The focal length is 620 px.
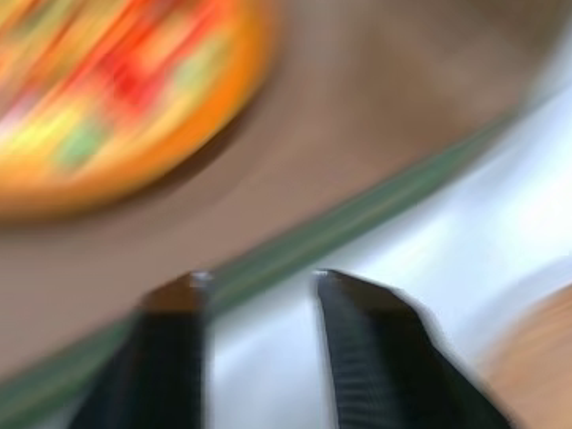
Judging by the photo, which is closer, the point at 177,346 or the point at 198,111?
the point at 177,346

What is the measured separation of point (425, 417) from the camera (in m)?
0.067

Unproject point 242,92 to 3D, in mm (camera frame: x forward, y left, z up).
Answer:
(199, 14, 39)

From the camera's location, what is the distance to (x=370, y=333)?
0.254ft

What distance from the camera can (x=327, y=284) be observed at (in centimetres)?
9.5

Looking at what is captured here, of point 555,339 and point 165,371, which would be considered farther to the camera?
point 555,339

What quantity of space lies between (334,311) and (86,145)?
0.115 metres

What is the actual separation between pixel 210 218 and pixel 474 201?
8.6 cm

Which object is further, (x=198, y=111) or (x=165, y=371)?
(x=198, y=111)

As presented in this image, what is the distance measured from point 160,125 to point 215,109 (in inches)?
0.72

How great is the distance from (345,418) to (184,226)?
0.390 ft

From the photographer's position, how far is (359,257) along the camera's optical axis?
187 mm

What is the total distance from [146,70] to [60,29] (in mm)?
32

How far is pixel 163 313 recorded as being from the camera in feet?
0.255

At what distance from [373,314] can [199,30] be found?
5.98 inches

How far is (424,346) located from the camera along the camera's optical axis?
3.01 inches

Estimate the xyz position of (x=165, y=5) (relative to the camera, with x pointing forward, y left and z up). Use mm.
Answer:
(209, 41, 71)

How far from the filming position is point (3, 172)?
6.68 inches

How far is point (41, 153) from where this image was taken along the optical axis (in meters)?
0.174

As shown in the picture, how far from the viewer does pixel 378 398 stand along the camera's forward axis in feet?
0.233

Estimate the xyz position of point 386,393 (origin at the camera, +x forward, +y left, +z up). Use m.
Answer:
(0.070, -0.011, -0.020)
